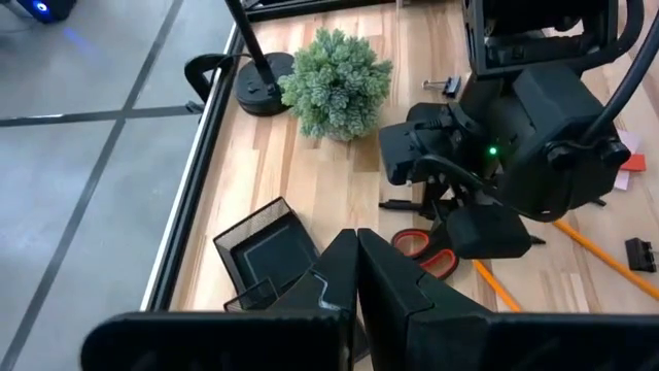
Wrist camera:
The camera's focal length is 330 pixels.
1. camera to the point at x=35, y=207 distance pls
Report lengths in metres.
~1.744 metres
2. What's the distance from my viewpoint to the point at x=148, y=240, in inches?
~59.1 inches
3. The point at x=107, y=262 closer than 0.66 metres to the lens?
no
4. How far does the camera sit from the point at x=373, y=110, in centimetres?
~42.2 centimetres
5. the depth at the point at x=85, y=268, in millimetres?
~1500 millimetres
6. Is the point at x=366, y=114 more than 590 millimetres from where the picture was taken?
no
